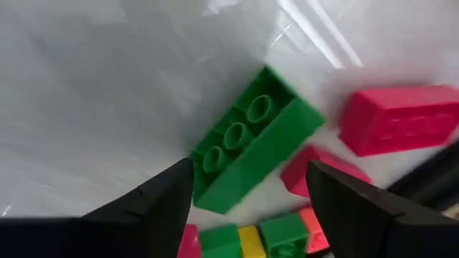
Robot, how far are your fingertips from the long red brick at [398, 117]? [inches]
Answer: approx 3.1 inches
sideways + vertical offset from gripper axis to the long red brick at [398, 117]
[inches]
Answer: Right: 2.9 inches, then up: 0.8 inches.
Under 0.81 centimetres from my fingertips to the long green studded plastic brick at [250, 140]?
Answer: No.
